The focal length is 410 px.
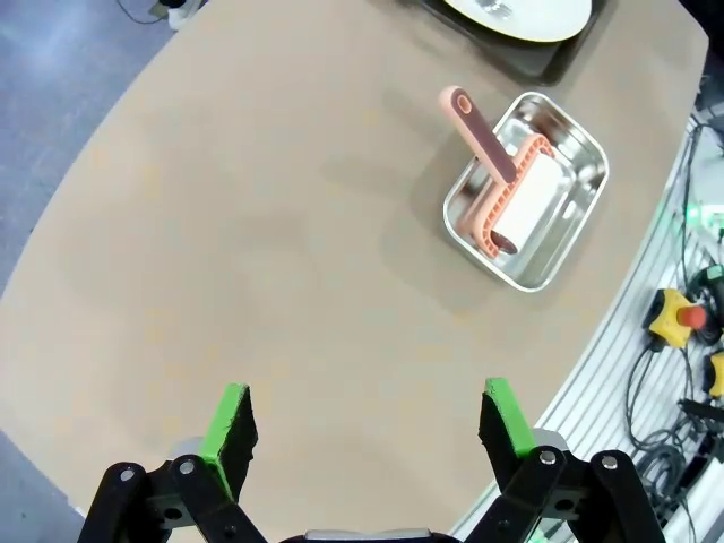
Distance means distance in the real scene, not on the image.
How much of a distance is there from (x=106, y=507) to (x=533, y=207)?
1.296 feet

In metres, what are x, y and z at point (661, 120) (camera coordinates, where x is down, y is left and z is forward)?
(-0.223, -0.425, 0.440)

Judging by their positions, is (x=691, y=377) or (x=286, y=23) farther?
(x=691, y=377)

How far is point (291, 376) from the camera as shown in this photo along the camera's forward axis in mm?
392

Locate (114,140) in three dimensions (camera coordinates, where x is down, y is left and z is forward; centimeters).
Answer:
(-14.8, 26.6, 37.1)

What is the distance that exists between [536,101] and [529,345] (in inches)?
10.19

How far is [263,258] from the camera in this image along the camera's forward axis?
0.39 m

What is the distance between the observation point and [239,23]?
0.38 meters

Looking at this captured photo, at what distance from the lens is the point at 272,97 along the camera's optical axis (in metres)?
0.39

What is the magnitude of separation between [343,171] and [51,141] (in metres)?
1.35

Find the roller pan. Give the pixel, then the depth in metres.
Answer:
[575, 218], 0.384 metres

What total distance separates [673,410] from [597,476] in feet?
2.55

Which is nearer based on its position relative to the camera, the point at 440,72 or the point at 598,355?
the point at 440,72

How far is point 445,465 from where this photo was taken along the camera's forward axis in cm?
40.8

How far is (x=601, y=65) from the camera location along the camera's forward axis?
430 millimetres

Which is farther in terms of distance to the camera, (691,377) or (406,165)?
(691,377)

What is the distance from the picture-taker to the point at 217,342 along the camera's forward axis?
385 millimetres

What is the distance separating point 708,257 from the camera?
24.04 inches
